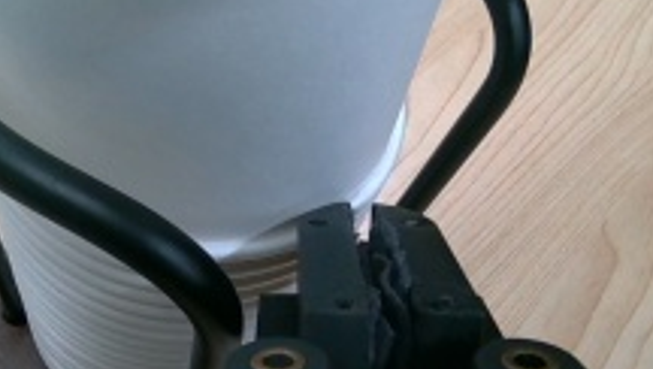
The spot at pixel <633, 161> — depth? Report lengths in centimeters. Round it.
roughly 30cm
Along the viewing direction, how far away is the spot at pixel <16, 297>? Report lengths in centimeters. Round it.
roughly 16cm
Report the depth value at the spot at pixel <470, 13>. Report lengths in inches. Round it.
roughly 13in
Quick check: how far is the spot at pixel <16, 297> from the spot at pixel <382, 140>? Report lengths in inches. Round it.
roughly 5in
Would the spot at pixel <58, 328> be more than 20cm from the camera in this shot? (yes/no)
no
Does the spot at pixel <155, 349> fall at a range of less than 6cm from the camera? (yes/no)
no
